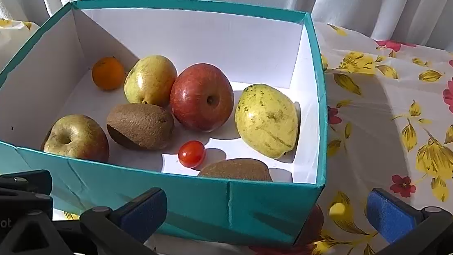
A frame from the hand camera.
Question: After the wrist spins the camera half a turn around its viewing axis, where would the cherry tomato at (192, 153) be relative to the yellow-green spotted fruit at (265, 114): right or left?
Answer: Right.

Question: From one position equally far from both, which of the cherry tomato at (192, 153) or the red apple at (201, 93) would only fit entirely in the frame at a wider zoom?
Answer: The red apple.

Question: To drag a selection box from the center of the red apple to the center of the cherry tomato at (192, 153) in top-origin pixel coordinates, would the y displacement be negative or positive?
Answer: Positive.

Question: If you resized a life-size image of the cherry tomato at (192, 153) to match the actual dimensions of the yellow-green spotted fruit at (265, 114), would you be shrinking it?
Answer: No.

